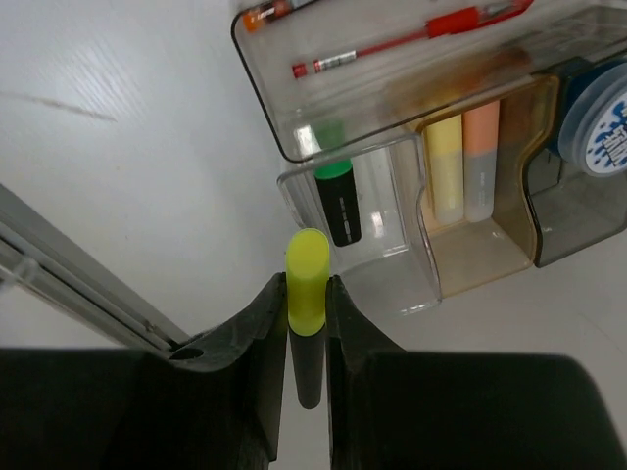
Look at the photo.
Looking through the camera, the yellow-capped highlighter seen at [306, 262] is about 0.135 meters away.
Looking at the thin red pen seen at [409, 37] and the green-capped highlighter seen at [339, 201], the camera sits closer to the thin red pen.
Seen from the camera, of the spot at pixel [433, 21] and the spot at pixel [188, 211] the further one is the spot at pixel [188, 211].
